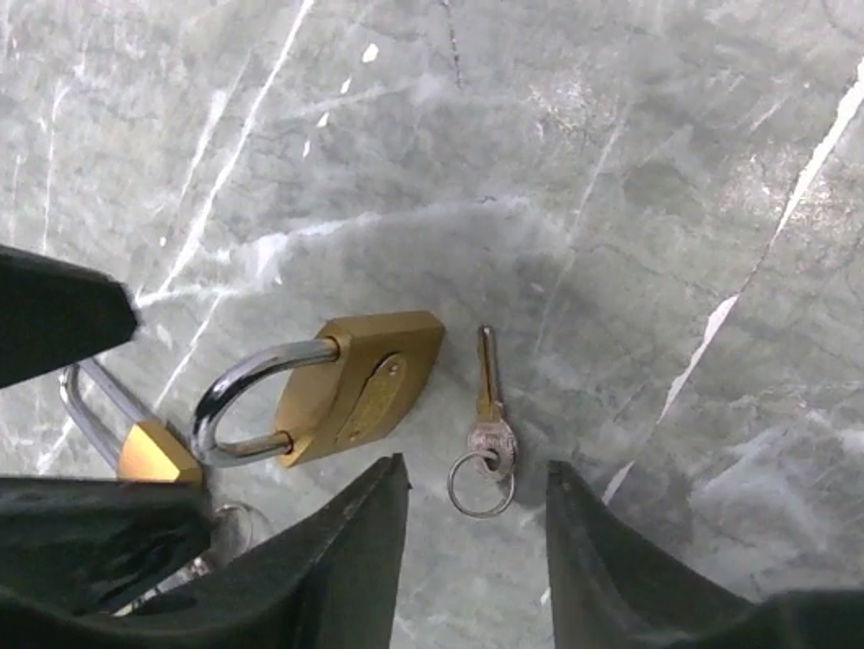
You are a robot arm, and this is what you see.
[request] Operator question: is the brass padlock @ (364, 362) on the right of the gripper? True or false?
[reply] false
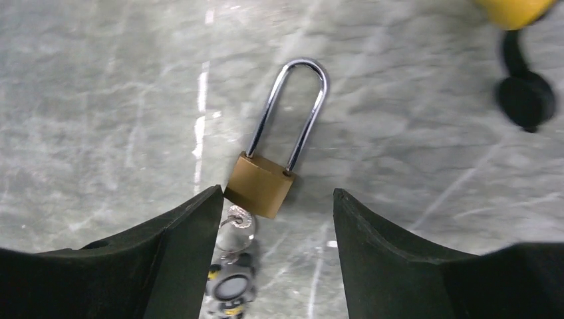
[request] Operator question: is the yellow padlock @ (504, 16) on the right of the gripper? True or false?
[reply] true
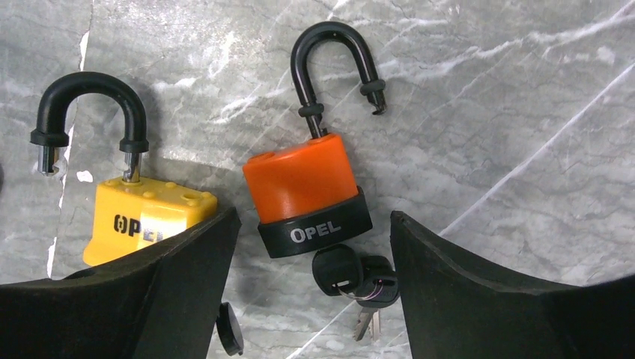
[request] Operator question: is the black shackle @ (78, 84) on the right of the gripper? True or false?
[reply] false
